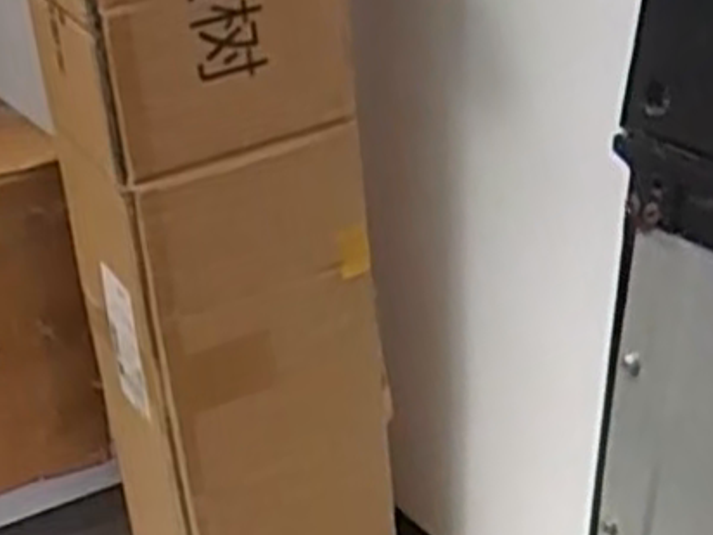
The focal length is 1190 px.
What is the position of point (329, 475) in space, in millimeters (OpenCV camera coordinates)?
(-23, 175, 997)

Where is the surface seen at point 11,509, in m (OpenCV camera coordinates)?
(-0.357, 0.251, 1.195)

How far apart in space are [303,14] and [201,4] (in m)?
0.09

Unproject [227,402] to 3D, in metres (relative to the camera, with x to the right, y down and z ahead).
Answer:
(-0.102, 0.107, 0.929)

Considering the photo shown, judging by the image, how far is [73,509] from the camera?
1263mm

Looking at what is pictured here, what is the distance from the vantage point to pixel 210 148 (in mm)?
874

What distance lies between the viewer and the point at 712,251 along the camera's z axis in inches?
14.43

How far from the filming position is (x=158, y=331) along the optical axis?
0.91 m

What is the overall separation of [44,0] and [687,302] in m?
0.68

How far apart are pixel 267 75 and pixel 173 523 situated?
566mm

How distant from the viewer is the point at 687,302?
0.38 m

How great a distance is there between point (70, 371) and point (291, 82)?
42.4 centimetres

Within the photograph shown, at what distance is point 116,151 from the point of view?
2.863ft

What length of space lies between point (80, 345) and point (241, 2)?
447 mm

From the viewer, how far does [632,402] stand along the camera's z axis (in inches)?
16.50

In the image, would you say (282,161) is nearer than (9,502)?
Yes

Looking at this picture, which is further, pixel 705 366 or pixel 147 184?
pixel 147 184

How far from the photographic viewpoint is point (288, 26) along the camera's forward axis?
87.8 cm

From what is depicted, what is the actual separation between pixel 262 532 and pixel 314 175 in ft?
1.02

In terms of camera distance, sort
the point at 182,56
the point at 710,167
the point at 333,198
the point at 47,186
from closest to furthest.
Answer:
the point at 710,167
the point at 182,56
the point at 333,198
the point at 47,186

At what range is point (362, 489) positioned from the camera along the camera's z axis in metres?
1.01

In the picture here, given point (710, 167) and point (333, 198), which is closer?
point (710, 167)

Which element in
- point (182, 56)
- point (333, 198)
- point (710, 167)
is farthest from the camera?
point (333, 198)
